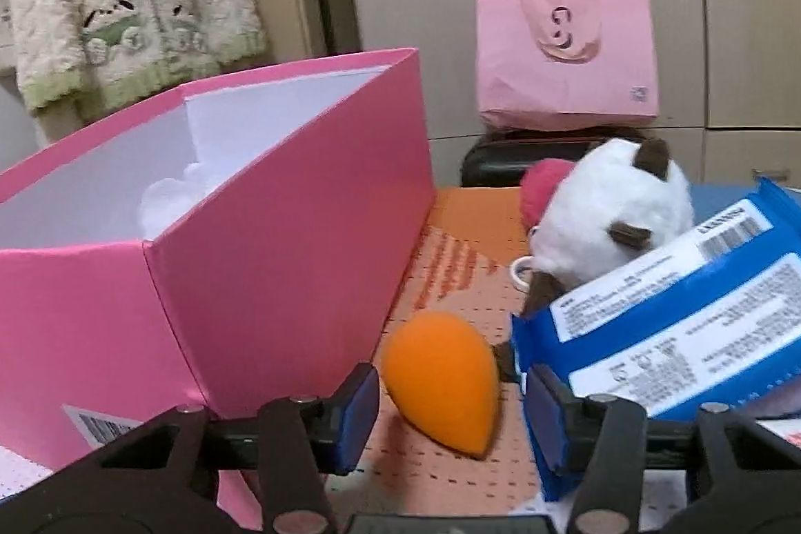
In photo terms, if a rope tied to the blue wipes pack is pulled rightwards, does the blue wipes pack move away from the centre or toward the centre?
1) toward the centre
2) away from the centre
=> 2
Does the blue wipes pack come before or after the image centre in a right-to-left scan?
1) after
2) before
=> 2
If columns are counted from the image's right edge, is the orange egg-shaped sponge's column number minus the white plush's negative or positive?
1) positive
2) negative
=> 1
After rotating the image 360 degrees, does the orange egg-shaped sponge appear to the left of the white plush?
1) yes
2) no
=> 1
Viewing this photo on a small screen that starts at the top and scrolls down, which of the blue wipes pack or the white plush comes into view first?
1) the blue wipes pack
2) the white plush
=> 2
